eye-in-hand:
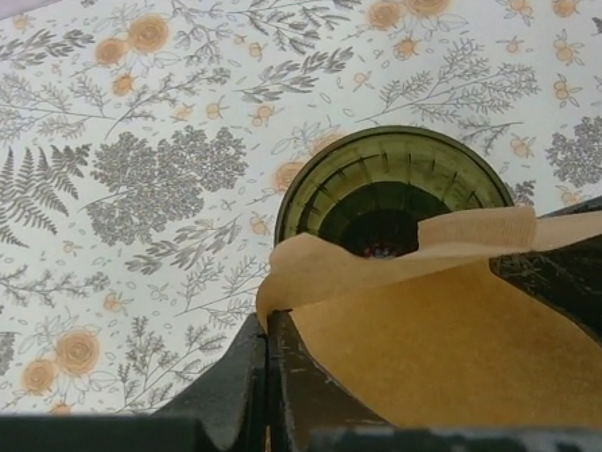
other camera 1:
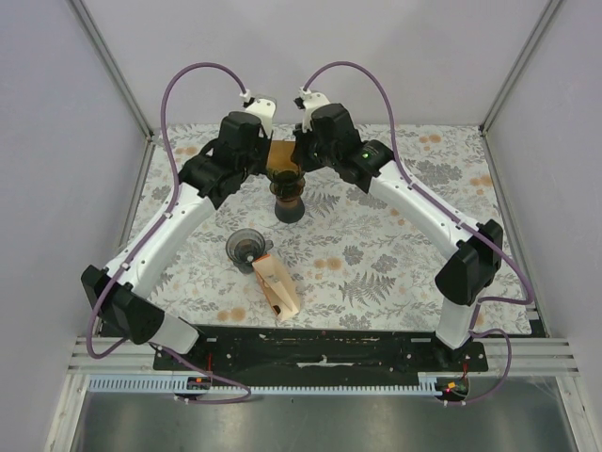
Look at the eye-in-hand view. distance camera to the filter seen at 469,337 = 0.16 meters
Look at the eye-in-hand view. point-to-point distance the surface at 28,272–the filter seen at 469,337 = 0.42 meters
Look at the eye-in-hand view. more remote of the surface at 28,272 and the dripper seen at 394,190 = the surface at 28,272
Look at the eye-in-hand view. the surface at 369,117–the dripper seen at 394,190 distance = 0.21 meters
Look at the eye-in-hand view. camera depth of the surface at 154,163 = 0.48 meters
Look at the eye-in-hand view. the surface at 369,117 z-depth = 0.47 meters
